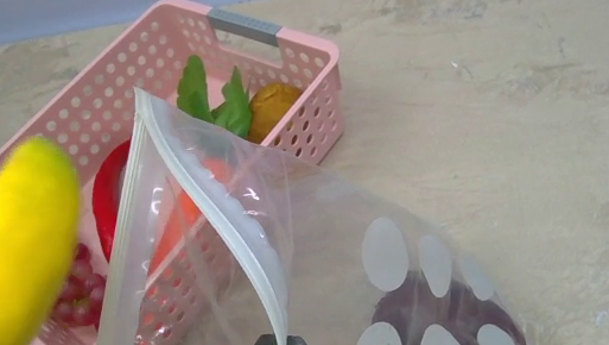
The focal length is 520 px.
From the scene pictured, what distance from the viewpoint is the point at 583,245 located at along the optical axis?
34.8cm

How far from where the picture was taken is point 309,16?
56.3cm

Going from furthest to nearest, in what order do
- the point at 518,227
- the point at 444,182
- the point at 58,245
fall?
the point at 444,182 > the point at 518,227 > the point at 58,245

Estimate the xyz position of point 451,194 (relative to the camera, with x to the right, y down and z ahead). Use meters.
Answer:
(0.111, 0.017, 0.393)

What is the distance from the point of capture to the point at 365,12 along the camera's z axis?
1.792 feet

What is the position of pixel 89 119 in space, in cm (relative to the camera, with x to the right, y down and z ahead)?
(-19.4, -4.7, 46.5)

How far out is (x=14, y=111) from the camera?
0.586 meters

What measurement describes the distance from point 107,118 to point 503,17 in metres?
0.380

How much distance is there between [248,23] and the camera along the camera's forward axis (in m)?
0.438

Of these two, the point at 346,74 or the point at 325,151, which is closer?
the point at 325,151

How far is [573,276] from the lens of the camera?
0.336m

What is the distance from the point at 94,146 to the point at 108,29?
22.9 cm

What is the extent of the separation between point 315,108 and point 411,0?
0.221m

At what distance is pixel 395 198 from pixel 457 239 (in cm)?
5.7

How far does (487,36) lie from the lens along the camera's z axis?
485mm

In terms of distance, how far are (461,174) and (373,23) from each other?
0.205m

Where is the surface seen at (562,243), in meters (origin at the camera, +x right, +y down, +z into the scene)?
(0.176, 0.049, 0.352)

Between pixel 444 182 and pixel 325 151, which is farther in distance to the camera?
pixel 325 151

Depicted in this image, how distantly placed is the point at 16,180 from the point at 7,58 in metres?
0.604

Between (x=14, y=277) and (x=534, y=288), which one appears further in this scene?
(x=534, y=288)

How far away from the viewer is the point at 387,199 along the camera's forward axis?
1.312 ft

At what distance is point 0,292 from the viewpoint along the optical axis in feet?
0.395

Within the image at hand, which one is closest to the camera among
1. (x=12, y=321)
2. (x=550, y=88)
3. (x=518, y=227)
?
(x=12, y=321)
